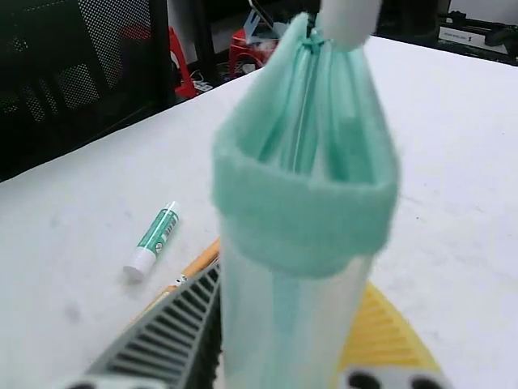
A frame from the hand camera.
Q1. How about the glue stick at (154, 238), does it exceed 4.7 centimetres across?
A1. No.

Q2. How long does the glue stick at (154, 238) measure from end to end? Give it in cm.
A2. 8.7 centimetres end to end.

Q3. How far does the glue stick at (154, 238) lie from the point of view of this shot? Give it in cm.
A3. I'd estimate 32.2 centimetres.

